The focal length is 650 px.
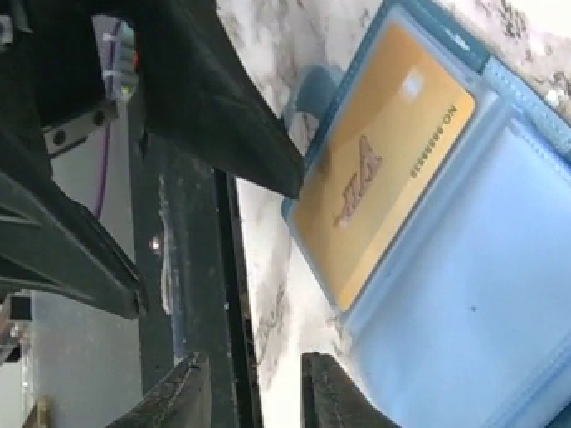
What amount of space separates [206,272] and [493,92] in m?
0.209

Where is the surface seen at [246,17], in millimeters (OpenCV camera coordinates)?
(-20, -100, 345)

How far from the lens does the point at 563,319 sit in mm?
149

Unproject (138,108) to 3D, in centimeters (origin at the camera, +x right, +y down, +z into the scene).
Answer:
(-10.7, -7.5, 48.2)

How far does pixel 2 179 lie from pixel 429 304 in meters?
0.124

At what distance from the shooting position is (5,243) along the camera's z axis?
0.639 feet

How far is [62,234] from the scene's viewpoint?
176 millimetres

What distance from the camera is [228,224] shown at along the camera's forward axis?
0.345 meters

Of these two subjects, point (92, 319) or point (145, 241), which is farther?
point (92, 319)

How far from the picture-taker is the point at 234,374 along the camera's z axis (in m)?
0.320

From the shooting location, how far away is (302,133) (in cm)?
28.2

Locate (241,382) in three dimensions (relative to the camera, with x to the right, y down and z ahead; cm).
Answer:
(-2.2, 8.5, 32.0)

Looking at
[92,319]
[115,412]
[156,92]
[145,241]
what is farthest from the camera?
[92,319]

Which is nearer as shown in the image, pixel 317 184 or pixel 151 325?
pixel 317 184

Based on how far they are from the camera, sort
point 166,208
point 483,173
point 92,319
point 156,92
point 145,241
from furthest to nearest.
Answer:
point 92,319 → point 145,241 → point 166,208 → point 156,92 → point 483,173

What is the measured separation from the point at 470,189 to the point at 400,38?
0.212 feet

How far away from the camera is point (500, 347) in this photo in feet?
0.537

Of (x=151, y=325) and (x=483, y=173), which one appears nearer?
(x=483, y=173)

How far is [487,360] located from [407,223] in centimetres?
5.3

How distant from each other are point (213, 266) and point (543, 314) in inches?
8.75

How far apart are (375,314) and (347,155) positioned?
0.060 m

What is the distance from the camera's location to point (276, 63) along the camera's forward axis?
0.312m

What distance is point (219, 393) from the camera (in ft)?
1.076
